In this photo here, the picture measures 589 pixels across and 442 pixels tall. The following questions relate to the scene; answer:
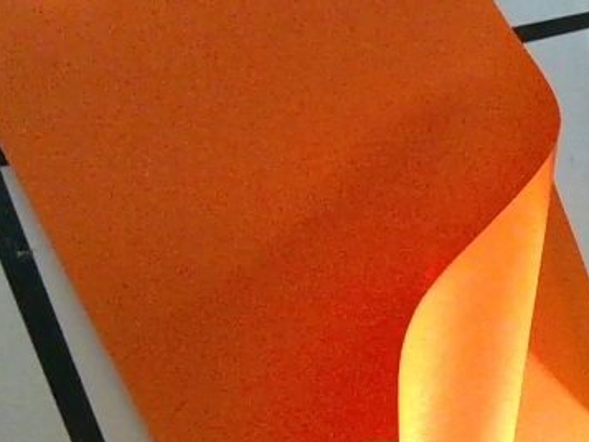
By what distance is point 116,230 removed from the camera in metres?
0.098

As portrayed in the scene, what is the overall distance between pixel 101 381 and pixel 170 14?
0.056m

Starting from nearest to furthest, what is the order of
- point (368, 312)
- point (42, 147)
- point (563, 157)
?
point (42, 147)
point (368, 312)
point (563, 157)

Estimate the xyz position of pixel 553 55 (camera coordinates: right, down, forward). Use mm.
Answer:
(59, -38, 143)

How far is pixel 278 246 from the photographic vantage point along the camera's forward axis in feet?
0.359

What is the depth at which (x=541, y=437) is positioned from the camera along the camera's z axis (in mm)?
133

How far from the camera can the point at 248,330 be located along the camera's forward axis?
106mm

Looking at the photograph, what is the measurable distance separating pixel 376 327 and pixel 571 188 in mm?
62

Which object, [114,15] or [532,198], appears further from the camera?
[532,198]

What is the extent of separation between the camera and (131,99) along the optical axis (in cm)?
10.0

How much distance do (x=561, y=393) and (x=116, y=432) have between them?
94 millimetres

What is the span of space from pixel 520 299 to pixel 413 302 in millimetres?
26

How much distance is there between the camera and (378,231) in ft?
0.386

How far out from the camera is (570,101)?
0.144m

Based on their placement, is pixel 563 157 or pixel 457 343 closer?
pixel 457 343

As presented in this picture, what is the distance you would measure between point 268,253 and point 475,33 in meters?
0.065

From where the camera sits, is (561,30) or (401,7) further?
(561,30)

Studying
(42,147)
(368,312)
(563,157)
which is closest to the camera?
(42,147)

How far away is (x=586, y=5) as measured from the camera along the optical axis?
149 millimetres

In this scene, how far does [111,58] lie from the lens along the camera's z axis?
10.0cm

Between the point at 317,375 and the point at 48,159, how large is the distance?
0.175 ft

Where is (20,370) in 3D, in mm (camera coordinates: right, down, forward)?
(-36, 20, 92)

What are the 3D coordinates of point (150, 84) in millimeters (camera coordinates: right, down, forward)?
(-21, -20, 102)
